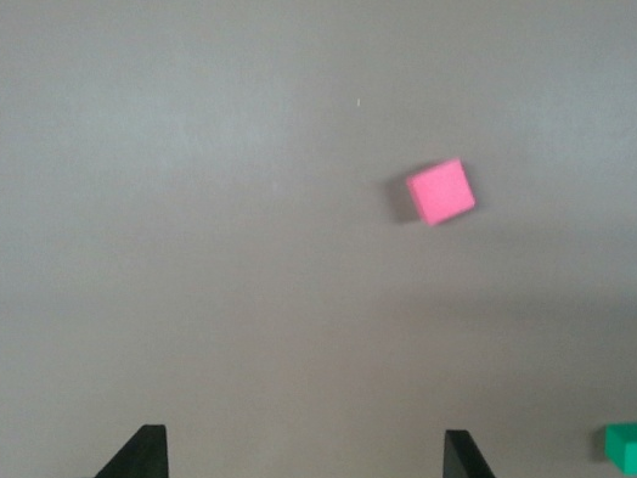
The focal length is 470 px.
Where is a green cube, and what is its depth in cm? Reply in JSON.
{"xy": [632, 448], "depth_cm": 63.1}
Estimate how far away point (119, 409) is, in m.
0.69
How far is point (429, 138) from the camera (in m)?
0.60
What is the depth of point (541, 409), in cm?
67.6
